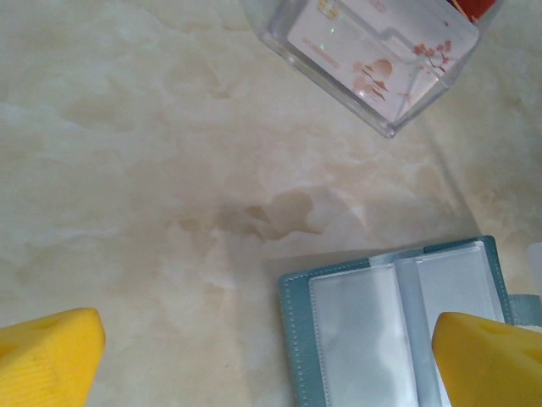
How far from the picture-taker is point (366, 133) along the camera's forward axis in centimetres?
21.5

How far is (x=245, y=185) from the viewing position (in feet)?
0.610

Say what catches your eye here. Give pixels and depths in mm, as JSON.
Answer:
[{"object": "card holder", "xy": [389, 331], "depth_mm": 186}, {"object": "box", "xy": [381, 59], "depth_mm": 196}]

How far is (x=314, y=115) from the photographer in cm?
20.6

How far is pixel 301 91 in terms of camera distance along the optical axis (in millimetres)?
206

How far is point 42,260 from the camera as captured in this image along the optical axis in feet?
0.499

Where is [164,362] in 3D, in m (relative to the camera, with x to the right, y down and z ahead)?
(-0.049, 0.075, 0.160)

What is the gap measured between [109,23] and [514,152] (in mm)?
291

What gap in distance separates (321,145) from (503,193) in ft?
0.486

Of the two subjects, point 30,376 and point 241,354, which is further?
point 241,354

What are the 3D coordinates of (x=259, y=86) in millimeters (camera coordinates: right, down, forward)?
(-3, -72, 199)

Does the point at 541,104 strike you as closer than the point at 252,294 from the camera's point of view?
No

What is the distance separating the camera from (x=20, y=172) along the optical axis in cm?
15.5

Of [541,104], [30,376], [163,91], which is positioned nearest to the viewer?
[30,376]

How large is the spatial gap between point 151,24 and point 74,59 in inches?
1.80

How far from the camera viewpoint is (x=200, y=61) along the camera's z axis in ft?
0.624

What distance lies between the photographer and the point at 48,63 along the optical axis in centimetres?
16.7

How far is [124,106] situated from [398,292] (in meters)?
0.183
